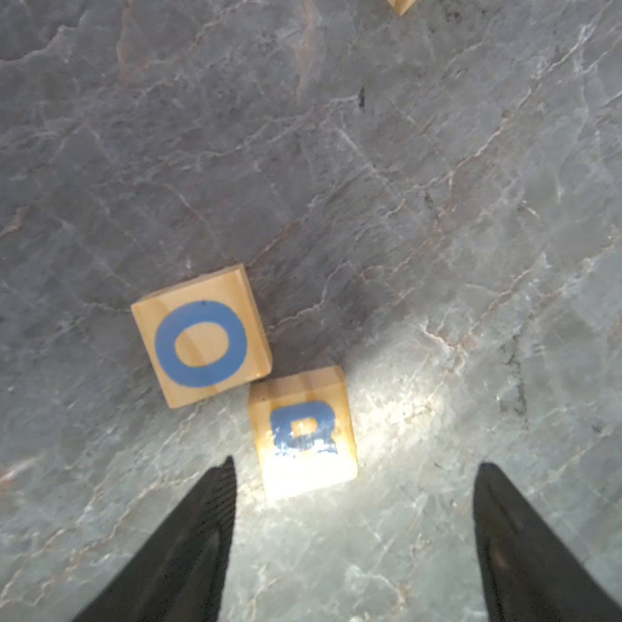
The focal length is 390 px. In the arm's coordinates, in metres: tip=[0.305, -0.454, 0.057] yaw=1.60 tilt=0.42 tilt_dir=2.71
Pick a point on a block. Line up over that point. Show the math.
Block: at (298, 406)
Going straight down, the gripper lands at: (327, 439)
Offset right in the image ≈ -0.009 m
Offset up in the image ≈ 0.010 m
Image right, in the arm's axes = (cos(yaw), sin(yaw)) = (cos(1.60), sin(1.60)) = (-0.029, 1.000)
Image up, in the arm's axes = (-sin(yaw), cos(yaw)) = (-1.000, -0.029)
Move = offset right · image right + offset up · image up = -0.009 · (-0.029, 1.000) + 0.010 · (-1.000, -0.029) = (-0.010, -0.009) m
Target = tip + move = (0.305, -0.454) + (-0.010, -0.009) = (0.295, -0.463) m
Length of the move = √((-0.010)² + (-0.009)²) = 0.013 m
Lined up before moving (within 0.02 m)? 0.013 < 0.02, so yes
